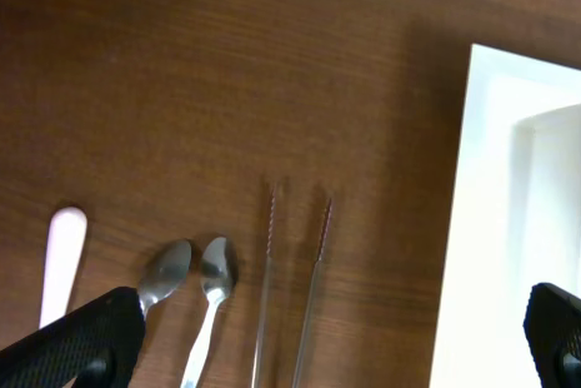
Operator question: how far should I jog the arm left/right and up/down to center on the white handle near 199,354?
A. left: 4 inches, up: 6 inches B. left: 4 inches, down: 6 inches C. right: 4 inches, down: 6 inches D. right: 4 inches, up: 6 inches
=> B.
what sideways move puts the gripper in line with the spoon near 163,279?
A. right: 4 inches B. left: 4 inches
=> B.
The white handle near 199,354 — how far ahead of the fingertips along the approach axis?
A. 4 inches B. 7 inches
=> A.
